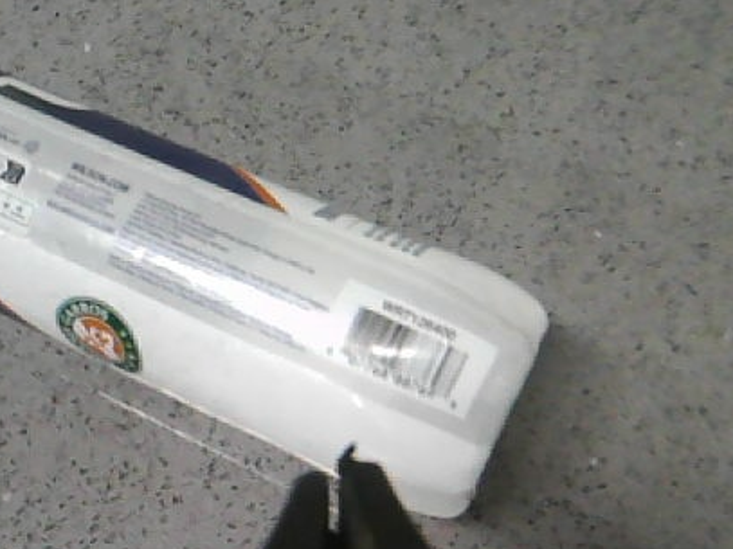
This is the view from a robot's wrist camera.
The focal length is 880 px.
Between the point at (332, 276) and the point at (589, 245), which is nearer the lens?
point at (332, 276)

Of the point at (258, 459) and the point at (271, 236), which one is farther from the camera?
point at (258, 459)

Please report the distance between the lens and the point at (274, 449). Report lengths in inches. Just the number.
11.6

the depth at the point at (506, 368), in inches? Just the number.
9.0

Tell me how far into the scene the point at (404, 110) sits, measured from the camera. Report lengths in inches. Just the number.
13.9

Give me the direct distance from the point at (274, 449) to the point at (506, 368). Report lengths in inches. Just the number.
3.9

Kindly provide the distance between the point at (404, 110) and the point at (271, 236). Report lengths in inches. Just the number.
5.1

